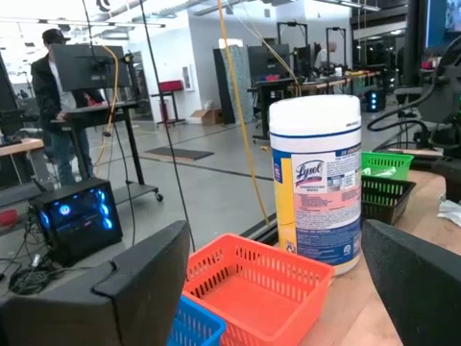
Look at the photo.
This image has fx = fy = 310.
Question: Sideways, where's the blue bin at [199, 328] compared to the fingertips?
Answer: left: 51 millimeters

Question: What is the fingertip distance to the orange bin at [258, 284]?
Answer: about 292 millimeters

Question: how far do I still have to push forward to be even with the blue bin at [199, 328]
Answer: about 112 millimeters

Question: In the gripper frame, what's the up/down move from the current aim to the blue bin at [199, 328]?
Answer: down: 161 millimeters

